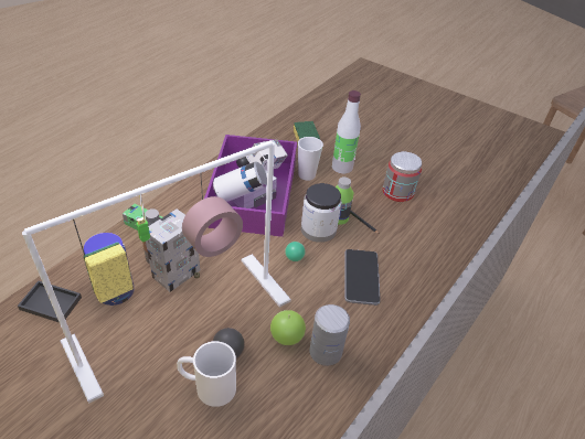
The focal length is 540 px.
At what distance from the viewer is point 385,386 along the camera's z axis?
0.894 meters

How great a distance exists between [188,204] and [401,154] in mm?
567

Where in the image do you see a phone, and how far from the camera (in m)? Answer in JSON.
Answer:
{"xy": [361, 277], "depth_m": 1.234}

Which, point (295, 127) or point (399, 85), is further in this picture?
point (399, 85)

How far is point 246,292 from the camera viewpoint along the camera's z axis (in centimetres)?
118.7

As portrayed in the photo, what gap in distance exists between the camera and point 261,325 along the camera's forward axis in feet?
3.688

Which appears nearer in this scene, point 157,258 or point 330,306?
point 330,306

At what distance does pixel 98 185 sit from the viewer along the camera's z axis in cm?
247.7

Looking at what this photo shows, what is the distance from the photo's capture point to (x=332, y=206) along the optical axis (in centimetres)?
124.5

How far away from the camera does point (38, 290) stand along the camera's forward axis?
3.760ft

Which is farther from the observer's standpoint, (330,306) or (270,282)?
(270,282)

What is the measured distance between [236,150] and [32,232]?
823 mm

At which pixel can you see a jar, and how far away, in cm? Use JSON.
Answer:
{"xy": [402, 177], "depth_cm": 138.9}

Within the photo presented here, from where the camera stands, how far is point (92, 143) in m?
2.713

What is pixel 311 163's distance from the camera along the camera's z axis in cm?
144.9

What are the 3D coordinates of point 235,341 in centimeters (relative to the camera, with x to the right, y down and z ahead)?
(-11.0, 23.7, 102.3)

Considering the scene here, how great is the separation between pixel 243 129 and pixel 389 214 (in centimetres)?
162.8

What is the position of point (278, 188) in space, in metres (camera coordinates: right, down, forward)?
(-0.038, -0.085, 1.457)

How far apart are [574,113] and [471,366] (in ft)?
3.773
